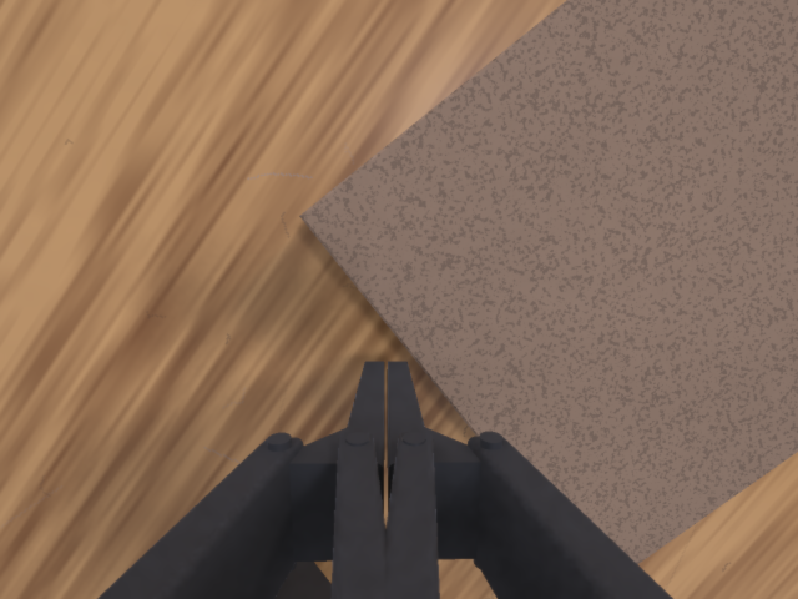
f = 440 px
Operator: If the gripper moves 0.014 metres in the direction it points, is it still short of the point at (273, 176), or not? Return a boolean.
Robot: true
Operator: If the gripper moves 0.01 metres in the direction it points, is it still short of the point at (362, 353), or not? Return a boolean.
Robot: true
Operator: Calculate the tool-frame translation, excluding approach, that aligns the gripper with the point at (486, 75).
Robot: right by 0.029 metres; up by 0.094 metres
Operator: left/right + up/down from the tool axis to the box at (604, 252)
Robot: right by 0.067 metres; up by 0.044 metres
